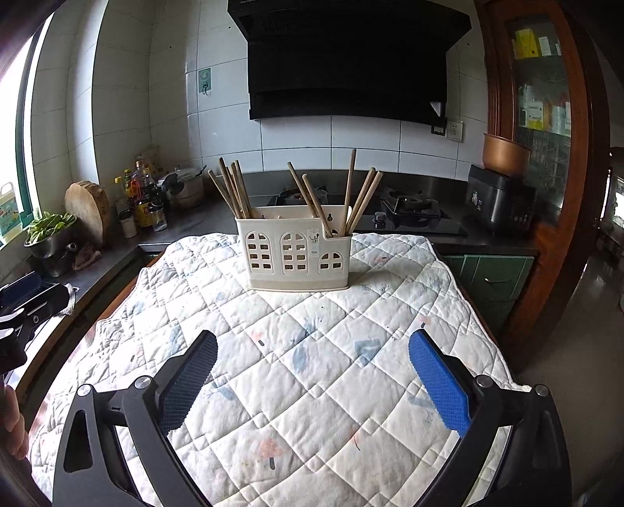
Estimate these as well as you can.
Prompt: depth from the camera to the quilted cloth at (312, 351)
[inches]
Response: Its depth is about 12.8in.

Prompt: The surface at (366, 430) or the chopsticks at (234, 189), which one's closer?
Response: The surface at (366, 430), I think.

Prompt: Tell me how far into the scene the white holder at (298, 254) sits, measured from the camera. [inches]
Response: Maybe 16.0in.

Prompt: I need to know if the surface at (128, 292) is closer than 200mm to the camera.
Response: no

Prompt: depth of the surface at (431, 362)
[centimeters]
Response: It's about 8.5cm away.

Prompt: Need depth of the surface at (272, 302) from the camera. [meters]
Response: The depth is 0.420m.

